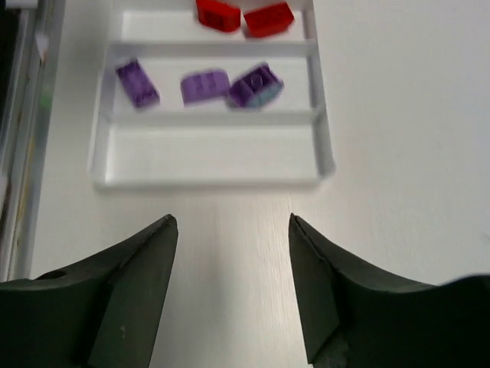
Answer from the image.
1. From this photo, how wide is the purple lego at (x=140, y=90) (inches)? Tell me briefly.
Roughly 1.3 inches.
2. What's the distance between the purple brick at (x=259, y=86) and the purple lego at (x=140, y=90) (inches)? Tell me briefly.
About 5.7 inches.
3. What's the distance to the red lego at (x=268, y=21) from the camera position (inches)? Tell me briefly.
Its depth is about 15.4 inches.
